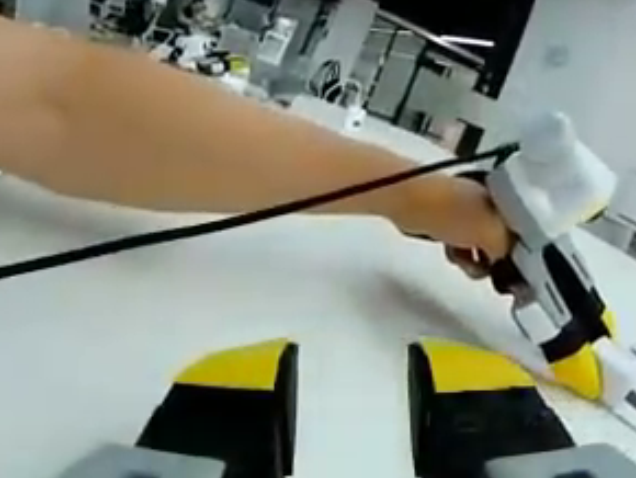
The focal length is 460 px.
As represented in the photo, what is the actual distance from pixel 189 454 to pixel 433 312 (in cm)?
32.5

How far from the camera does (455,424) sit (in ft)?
0.267

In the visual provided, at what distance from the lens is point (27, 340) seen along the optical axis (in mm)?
176

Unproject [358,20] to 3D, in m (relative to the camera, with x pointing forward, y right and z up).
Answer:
(5.242, 0.484, 2.670)

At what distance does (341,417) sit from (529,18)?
3.935 meters

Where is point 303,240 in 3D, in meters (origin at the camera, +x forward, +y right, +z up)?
(0.425, -0.013, -0.001)

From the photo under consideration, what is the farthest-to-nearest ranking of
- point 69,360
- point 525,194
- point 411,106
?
point 411,106 > point 525,194 > point 69,360

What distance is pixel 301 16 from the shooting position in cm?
550.1

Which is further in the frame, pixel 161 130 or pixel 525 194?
pixel 525 194

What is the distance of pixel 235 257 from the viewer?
0.341m

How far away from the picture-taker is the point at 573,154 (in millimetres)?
250

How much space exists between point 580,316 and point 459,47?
5.366m

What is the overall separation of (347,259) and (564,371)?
210mm

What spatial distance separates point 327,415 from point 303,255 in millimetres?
186

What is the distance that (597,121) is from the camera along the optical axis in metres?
2.521

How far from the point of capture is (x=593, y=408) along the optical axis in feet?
0.953

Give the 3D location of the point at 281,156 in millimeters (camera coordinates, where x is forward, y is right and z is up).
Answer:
(274, -22, 49)

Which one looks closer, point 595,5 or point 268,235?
point 268,235

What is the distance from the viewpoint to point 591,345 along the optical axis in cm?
30.1

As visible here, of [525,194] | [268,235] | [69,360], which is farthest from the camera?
[268,235]

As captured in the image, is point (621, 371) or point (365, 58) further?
point (365, 58)

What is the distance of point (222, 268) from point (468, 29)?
17.334ft

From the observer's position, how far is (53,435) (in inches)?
5.61
